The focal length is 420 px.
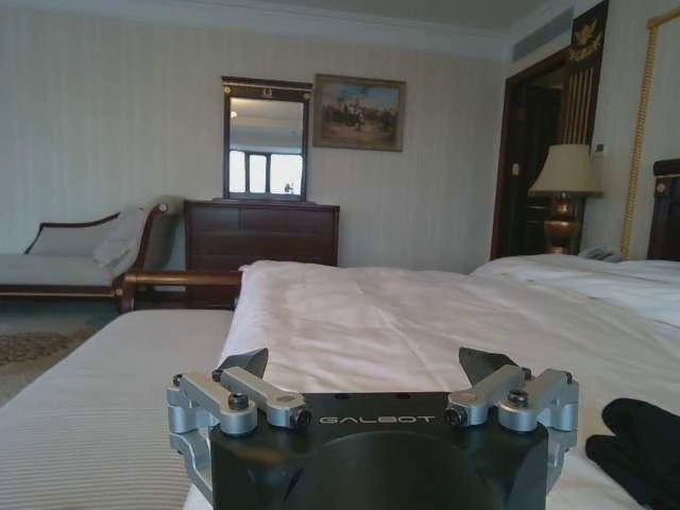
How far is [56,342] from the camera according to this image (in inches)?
95.59

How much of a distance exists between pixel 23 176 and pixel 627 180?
4249 millimetres

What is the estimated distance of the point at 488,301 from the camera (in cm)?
120.7

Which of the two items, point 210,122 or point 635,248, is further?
point 210,122

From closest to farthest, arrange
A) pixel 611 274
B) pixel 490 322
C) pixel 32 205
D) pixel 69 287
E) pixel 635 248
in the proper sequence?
pixel 490 322 → pixel 611 274 → pixel 635 248 → pixel 69 287 → pixel 32 205

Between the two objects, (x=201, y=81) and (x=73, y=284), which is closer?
(x=73, y=284)

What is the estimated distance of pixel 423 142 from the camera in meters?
3.761

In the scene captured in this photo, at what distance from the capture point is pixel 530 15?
336.5 centimetres

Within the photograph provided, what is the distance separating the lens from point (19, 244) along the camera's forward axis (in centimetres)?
329.9

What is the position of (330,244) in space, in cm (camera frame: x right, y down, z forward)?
(-8.9, -12.2, 325.4)

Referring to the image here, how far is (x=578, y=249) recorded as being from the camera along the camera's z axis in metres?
2.818

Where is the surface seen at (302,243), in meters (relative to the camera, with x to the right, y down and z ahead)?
(-0.307, -0.128, 3.210)

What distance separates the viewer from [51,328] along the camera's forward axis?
8.767ft

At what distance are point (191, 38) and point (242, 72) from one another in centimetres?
46.0

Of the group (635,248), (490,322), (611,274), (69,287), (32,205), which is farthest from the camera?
(32,205)

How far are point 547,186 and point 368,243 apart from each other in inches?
64.01

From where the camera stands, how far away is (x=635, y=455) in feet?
1.396

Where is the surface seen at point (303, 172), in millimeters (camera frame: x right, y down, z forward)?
(-334, -750, 3577)

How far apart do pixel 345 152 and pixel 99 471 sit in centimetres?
329.2

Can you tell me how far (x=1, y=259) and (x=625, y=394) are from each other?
140.83 inches

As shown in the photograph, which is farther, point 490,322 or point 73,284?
point 73,284

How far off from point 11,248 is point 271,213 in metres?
2.114

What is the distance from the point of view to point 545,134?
366.2 centimetres
